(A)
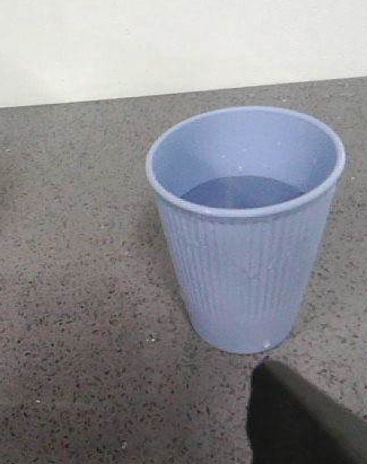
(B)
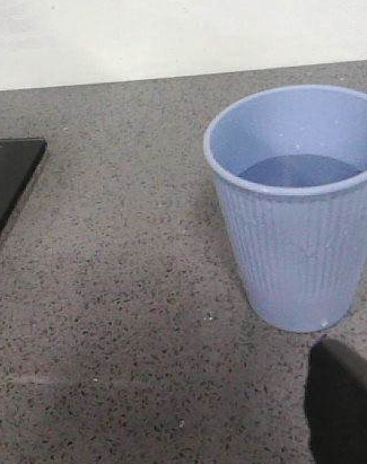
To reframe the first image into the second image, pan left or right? left
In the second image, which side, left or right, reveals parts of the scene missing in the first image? left
